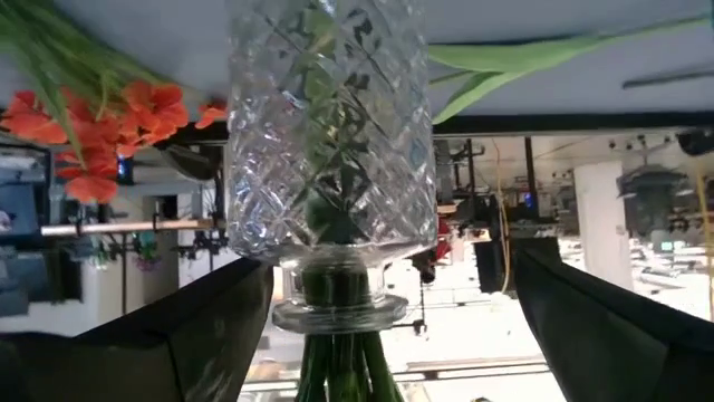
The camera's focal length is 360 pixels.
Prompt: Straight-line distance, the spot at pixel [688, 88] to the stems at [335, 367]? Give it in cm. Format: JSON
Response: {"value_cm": 39.3}

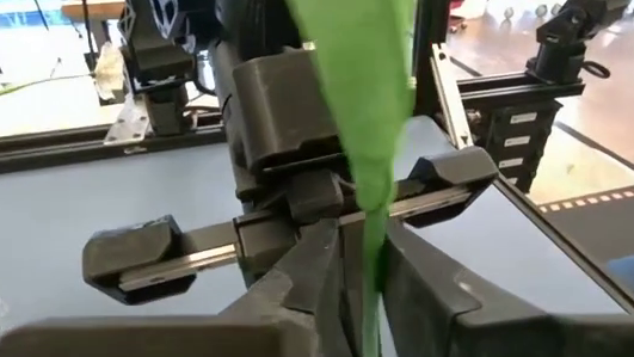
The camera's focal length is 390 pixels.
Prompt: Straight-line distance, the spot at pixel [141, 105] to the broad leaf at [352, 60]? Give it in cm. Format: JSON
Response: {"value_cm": 57.5}

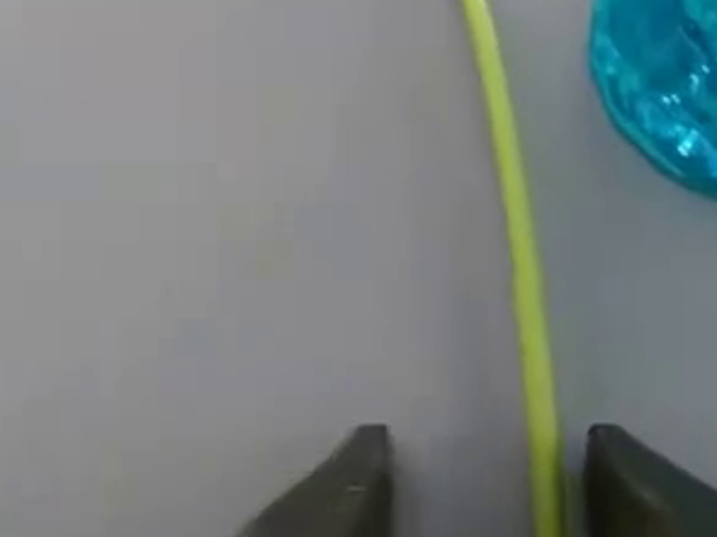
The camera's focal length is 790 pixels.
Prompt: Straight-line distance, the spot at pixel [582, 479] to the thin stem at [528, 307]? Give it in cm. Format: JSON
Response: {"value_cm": 2.4}

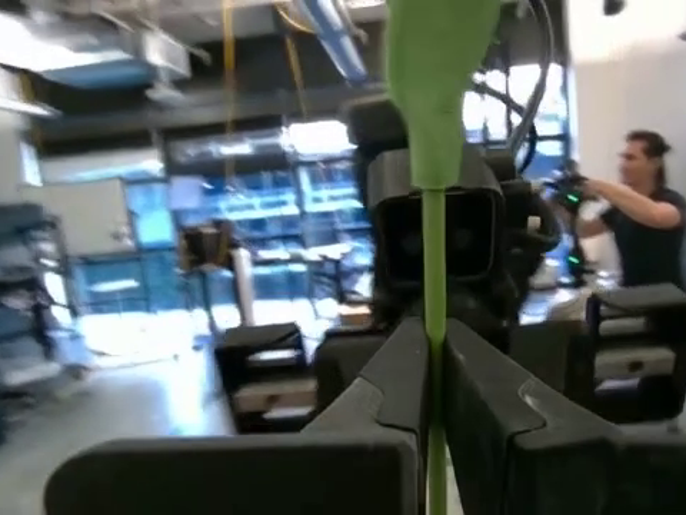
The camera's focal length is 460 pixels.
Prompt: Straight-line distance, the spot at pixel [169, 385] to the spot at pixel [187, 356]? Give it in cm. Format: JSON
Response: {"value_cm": 58.9}

